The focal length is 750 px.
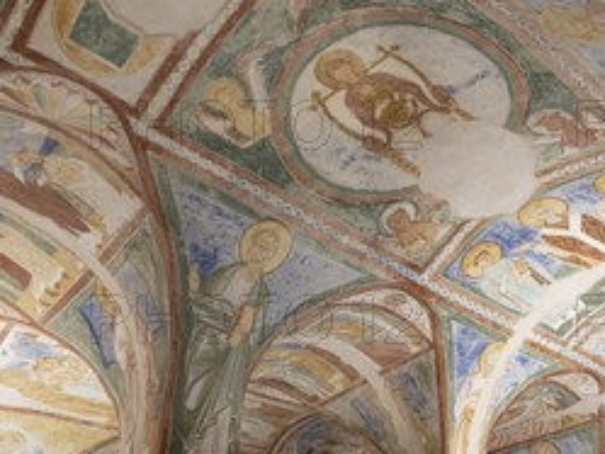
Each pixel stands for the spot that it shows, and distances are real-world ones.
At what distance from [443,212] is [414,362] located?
8.62ft

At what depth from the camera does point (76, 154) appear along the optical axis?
7.10 metres

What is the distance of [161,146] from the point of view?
22.7 feet

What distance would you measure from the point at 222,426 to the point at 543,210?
13.0 ft

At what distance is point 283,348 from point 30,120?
486cm

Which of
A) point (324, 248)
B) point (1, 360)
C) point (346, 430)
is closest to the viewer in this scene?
point (324, 248)

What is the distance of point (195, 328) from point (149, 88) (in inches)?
96.5

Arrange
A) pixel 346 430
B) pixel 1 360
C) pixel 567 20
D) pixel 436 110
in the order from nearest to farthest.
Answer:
1. pixel 567 20
2. pixel 436 110
3. pixel 1 360
4. pixel 346 430

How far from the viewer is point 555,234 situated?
321 inches

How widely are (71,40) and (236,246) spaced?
2.61m

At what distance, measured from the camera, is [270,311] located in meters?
8.14

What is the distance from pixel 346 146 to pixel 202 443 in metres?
3.14

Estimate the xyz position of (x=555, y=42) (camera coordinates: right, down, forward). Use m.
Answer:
(2.00, -1.45, 5.93)

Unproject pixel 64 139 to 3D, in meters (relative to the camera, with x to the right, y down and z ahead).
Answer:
(-2.16, -0.79, 6.96)

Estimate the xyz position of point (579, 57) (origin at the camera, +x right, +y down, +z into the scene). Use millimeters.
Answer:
(2229, -1360, 6016)

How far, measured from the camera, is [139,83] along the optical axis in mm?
6429

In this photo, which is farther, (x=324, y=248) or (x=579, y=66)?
(x=324, y=248)

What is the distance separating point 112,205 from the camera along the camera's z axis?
751 centimetres

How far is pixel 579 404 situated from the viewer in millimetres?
11378

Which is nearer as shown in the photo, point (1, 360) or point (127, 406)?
point (127, 406)

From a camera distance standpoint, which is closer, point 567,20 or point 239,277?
point 567,20

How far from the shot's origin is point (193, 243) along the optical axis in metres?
7.49

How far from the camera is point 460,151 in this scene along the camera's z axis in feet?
23.4
